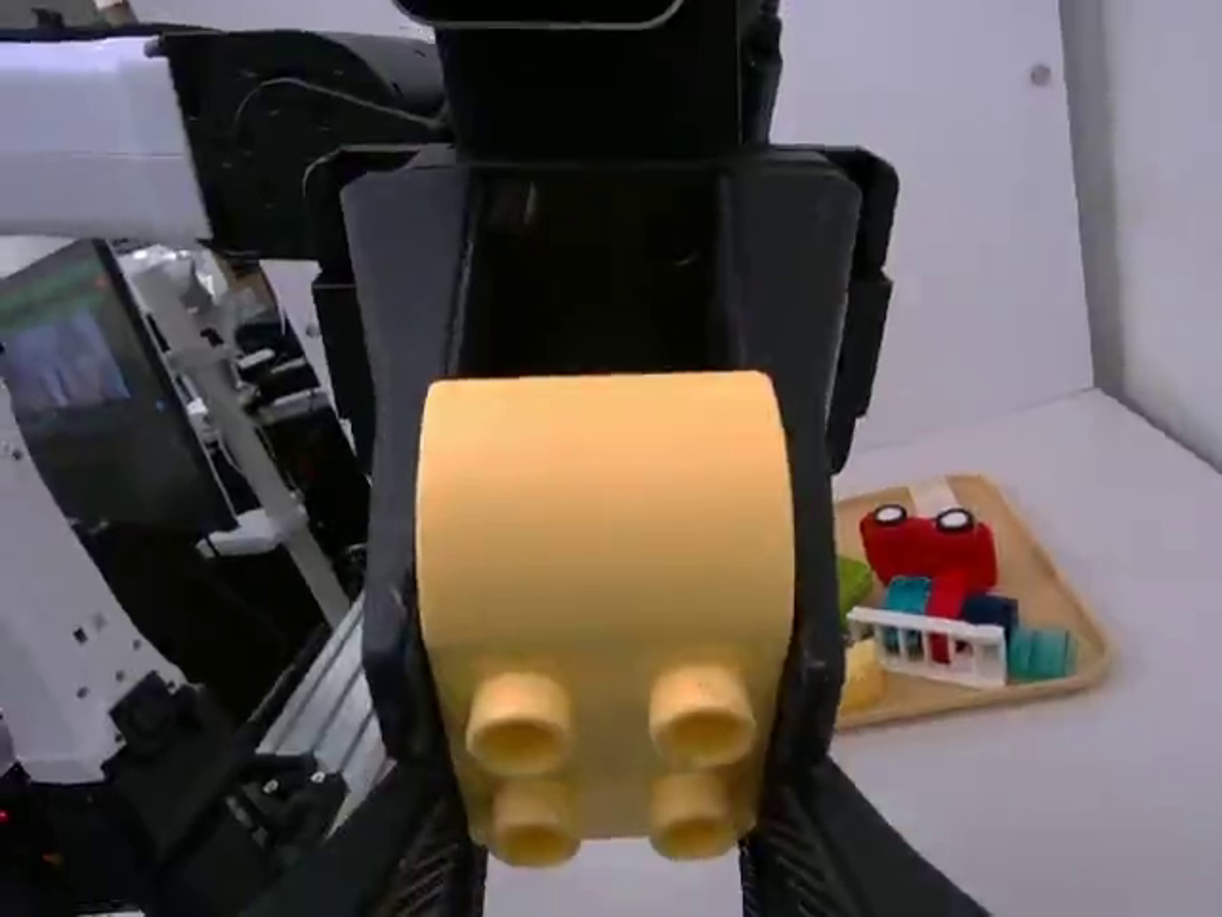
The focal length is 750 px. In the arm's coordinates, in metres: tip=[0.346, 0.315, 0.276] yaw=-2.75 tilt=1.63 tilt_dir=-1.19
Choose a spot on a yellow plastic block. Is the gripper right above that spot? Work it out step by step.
Yellow plastic block: at (606, 518)
Where the gripper would land: below the picture
Offset right in the picture ≈ 0.011 m
Offset up in the picture ≈ -0.018 m, after correcting for the viewing angle (in raw pixels, the point is above the landing spot)
Picture right, in the arm's axes = (cos(yaw), sin(yaw)) = (cos(-2.75), sin(-2.75)) = (-0.924, -0.382)
Picture up, in the arm's axes = (-sin(yaw), cos(yaw)) = (0.382, -0.924)
Move = offset right * picture right + offset up * picture up = 0.011 * (-0.924, -0.382) + (-0.018) * (0.382, -0.924) = (-0.017, 0.012) m
Target = tip + move = (0.346, 0.315) + (-0.017, 0.012) = (0.329, 0.327) m
Distance to move = sqrt((-0.017)^2 + 0.012^2) = 0.021 m
Lined up (within 0.02 m)? 0.021 >= 0.02, so no
